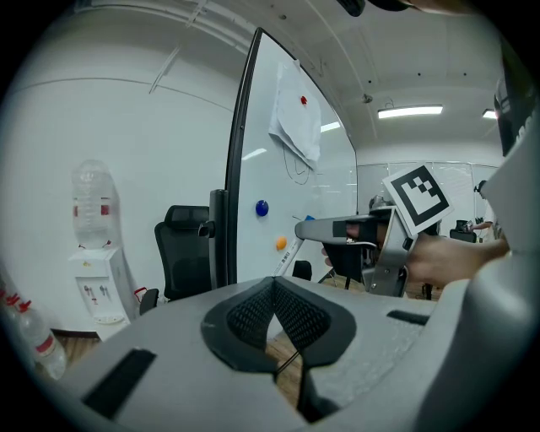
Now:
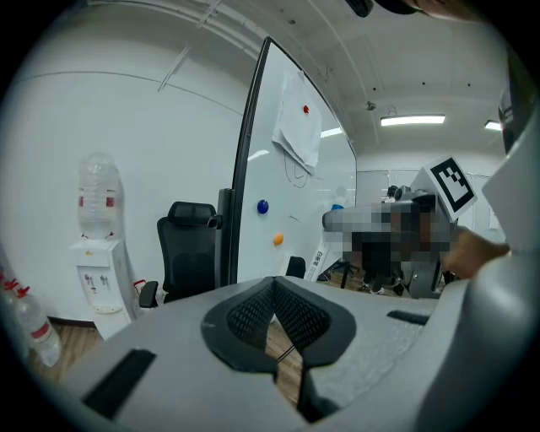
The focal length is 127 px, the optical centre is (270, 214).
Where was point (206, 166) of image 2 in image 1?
[202, 167]
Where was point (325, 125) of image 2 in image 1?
[324, 117]
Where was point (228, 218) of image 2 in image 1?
[222, 222]
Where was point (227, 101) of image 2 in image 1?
[219, 100]
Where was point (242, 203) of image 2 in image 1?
[238, 205]
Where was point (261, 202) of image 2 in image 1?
[260, 202]
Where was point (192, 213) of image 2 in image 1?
[190, 216]
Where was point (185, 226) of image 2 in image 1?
[183, 230]
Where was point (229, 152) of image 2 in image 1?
[224, 151]
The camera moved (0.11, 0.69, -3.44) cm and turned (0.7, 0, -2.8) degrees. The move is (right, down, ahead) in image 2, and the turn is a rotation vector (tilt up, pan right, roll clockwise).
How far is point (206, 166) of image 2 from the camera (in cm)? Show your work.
In image 1: (202, 167)
Lens distortion: too large to triangulate
Depth ≈ 102.0 cm
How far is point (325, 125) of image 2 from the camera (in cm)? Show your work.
In image 1: (324, 117)
Lens distortion: too large to triangulate
Depth ≈ 49.5 cm
